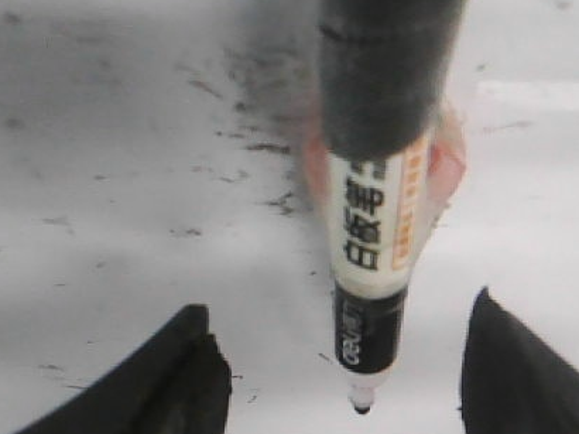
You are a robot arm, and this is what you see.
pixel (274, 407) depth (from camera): 22.3 centimeters.
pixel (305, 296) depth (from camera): 17.5 centimeters.
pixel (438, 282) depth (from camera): 16.6 centimeters.
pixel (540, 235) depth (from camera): 15.0 centimeters.
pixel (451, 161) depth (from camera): 11.8 centimeters.
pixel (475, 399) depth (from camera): 11.7 centimeters.
